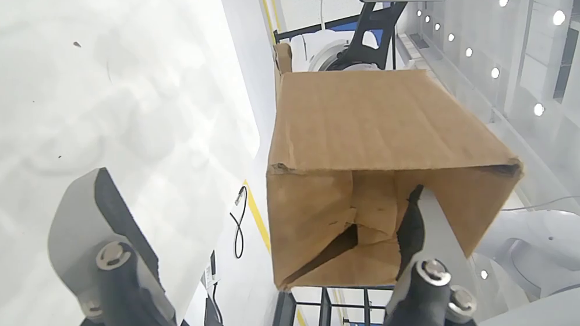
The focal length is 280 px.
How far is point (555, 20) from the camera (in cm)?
365.9
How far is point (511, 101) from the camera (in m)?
4.768
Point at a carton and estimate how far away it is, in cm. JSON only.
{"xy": [374, 123], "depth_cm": 11.4}
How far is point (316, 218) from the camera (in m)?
0.118
